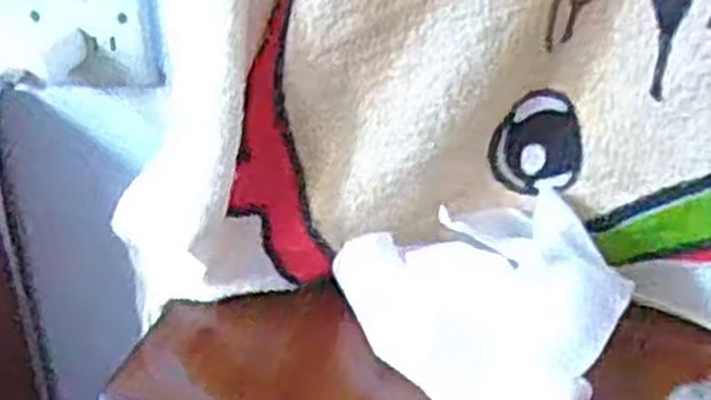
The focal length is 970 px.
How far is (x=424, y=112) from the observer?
1.487 ft

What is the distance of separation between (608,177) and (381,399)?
15.5 centimetres

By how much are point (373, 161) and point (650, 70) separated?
5.31 inches

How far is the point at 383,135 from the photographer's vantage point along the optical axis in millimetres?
461

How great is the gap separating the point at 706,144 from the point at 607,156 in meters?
0.045

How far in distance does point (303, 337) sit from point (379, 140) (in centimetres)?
11.0

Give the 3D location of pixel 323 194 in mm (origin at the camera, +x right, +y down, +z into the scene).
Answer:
(-16, -3, 482)

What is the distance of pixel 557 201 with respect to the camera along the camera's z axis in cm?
49.2

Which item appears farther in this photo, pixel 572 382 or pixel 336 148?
pixel 336 148

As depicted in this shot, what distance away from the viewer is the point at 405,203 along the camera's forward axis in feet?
1.567

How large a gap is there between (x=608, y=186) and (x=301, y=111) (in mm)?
156

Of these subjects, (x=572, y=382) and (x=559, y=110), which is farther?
(x=559, y=110)

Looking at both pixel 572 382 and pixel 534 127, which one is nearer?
pixel 572 382

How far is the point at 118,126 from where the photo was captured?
0.628 metres

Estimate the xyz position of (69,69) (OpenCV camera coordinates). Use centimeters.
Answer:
(-16.6, -7.6, 55.6)

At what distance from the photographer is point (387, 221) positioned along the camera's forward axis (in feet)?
1.580

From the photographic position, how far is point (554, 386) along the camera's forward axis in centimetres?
42.9

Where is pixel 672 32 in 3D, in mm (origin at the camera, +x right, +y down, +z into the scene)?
(143, -76, 451)

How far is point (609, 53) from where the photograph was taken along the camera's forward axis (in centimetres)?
46.2

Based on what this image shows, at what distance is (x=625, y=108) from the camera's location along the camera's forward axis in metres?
0.470

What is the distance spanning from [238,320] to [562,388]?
0.173 metres
